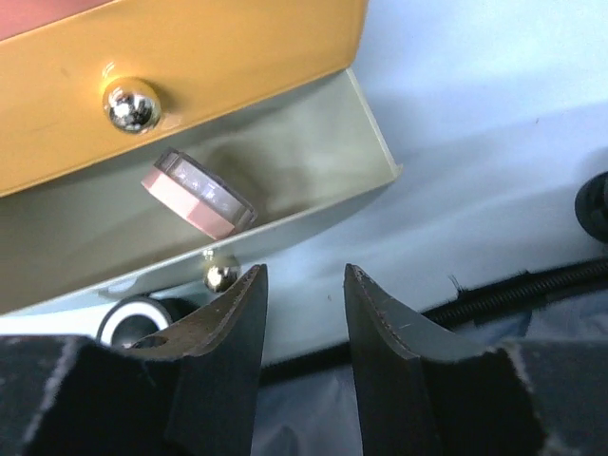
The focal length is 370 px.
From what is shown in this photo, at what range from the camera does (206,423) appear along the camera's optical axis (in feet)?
0.218

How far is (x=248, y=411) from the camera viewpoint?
4.06 inches

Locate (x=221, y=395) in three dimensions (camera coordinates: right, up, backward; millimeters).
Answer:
(-17, -33, -73)

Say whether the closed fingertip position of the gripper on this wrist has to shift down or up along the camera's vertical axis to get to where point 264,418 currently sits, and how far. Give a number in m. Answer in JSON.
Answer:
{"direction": "down", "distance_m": 0.096}

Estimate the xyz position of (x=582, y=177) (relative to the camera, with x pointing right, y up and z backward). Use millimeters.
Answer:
(205, 40, -275)

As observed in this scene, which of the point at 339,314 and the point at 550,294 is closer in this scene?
the point at 550,294

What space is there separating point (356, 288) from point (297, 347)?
15.3 cm

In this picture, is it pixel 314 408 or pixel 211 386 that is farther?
pixel 314 408

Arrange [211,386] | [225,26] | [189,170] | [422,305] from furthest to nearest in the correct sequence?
[422,305]
[189,170]
[225,26]
[211,386]

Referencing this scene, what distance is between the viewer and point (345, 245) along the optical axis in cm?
27.0

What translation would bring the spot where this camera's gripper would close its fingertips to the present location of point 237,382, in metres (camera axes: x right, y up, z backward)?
(-0.016, -0.020, 0.060)

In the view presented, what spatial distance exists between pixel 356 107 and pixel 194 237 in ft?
0.481

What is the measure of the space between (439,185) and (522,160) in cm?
6.7

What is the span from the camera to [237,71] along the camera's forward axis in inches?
6.43

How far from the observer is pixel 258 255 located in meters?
0.250

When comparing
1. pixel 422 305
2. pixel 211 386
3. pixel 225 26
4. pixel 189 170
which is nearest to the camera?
pixel 211 386

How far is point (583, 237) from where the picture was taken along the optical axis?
0.263 meters

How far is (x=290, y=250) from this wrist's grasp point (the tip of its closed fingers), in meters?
0.123

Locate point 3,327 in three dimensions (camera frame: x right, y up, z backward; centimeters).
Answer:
(-22.6, -7.1, -27.2)

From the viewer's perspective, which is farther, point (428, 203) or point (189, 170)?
point (428, 203)

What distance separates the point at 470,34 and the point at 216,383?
1.132ft

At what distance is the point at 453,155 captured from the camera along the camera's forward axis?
0.284 metres

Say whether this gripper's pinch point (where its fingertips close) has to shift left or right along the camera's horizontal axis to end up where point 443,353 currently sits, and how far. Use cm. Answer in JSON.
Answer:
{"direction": "right", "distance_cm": 2.5}

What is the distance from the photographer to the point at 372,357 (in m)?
0.085

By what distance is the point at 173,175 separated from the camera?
201mm

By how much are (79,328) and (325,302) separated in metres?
0.180

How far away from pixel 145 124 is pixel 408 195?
190 millimetres
